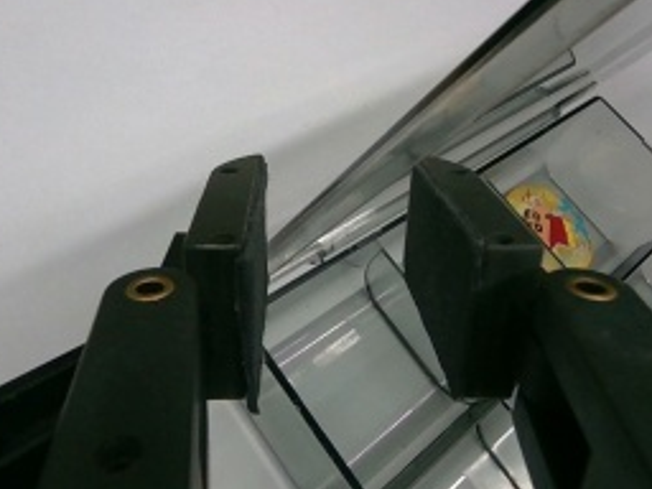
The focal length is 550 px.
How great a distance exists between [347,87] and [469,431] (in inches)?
6.04

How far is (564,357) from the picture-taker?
68 millimetres

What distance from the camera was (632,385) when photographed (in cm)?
5.9

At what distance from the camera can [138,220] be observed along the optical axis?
192 millimetres

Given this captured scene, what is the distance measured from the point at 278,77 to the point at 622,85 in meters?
0.21

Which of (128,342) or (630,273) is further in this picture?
(630,273)

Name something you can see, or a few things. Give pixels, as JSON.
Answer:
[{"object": "lid", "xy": [548, 39]}]

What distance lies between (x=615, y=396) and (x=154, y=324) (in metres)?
0.05

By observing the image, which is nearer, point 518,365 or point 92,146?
point 518,365

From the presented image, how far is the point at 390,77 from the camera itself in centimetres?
26.4

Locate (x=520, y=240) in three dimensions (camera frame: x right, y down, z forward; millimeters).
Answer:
(27, -1, 79)

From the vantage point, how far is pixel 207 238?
3.18 inches

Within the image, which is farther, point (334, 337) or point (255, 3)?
point (255, 3)

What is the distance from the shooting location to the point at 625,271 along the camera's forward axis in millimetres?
237

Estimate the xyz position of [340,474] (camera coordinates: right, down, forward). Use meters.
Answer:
(0.003, 0.053, 0.130)

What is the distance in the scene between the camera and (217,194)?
0.09m

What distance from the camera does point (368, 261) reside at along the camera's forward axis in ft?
0.62

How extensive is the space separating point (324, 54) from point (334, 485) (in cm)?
19.2
